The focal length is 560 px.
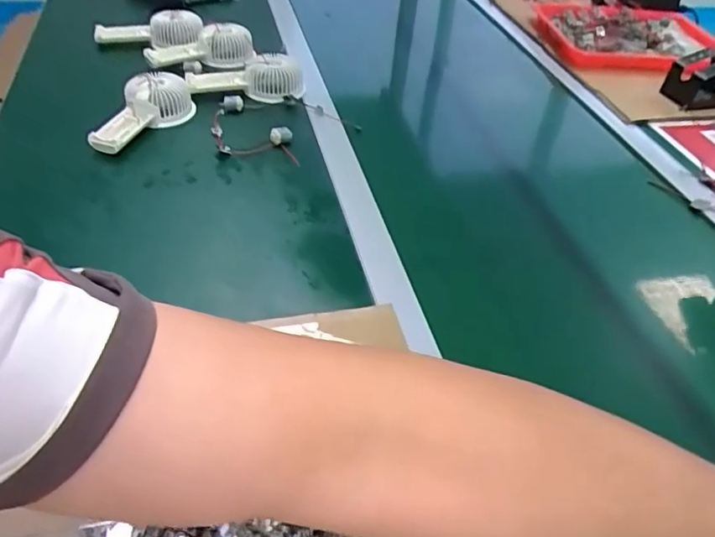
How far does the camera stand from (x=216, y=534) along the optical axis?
0.338 meters

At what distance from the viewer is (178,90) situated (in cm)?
73.8

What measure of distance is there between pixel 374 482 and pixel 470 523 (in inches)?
2.12

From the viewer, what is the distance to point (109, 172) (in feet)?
2.150

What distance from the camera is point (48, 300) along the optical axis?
214 mm

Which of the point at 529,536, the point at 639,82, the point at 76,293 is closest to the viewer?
the point at 76,293

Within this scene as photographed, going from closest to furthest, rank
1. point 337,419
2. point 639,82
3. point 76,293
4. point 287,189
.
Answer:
point 76,293 → point 337,419 → point 287,189 → point 639,82

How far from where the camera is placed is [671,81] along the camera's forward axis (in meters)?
0.922

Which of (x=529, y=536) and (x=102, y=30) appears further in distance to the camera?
(x=102, y=30)

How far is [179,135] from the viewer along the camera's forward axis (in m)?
0.727

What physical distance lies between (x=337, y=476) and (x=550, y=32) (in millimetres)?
1061

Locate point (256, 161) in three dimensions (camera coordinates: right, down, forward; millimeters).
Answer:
(-127, -134, 701)

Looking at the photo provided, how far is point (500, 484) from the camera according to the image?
10.22 inches

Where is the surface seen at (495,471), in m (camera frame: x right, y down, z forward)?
(0.064, 0.094, 0.259)

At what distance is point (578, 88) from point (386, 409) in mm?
869

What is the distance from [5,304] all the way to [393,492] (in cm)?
18.0

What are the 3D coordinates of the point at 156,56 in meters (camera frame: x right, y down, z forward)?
(-0.303, -0.320, 0.844)

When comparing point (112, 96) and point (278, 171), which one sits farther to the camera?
point (112, 96)

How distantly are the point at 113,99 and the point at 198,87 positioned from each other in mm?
163

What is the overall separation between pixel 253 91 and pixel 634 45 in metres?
0.715

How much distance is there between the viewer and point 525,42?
1.102 metres

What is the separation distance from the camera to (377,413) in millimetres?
256

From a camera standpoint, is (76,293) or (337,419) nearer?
(76,293)
